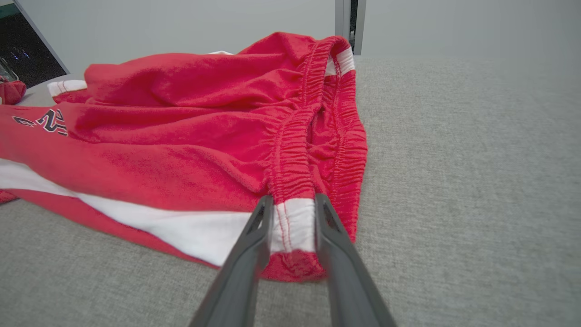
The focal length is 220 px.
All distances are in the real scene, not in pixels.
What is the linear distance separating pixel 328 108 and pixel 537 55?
2.046 feet

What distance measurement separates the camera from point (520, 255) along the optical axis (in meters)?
0.10

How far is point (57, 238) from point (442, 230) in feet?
0.71

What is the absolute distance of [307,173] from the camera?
0.345ft

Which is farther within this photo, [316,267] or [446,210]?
[446,210]

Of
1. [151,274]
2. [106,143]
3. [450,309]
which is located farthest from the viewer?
[106,143]

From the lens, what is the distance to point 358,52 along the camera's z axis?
21.84 inches

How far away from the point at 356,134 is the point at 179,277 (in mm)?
123

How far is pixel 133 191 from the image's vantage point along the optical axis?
123mm

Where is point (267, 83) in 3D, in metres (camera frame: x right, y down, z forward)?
(-0.017, -0.075, 0.172)

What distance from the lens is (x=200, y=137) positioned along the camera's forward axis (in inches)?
5.43

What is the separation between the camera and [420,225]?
0.11 m

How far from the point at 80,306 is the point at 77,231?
0.159 feet

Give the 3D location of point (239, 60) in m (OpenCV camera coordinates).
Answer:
(-0.040, -0.096, 0.176)

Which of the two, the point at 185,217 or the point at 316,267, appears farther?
the point at 185,217

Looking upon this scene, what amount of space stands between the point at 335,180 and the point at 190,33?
692 millimetres

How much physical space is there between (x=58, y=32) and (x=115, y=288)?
1017mm

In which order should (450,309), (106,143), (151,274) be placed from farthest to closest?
(106,143) > (151,274) > (450,309)

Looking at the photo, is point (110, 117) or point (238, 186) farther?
point (110, 117)

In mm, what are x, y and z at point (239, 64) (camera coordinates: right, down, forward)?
(-40, -93, 177)

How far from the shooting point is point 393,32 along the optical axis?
0.51m

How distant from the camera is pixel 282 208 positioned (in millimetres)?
97

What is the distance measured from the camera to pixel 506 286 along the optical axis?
8.9 centimetres
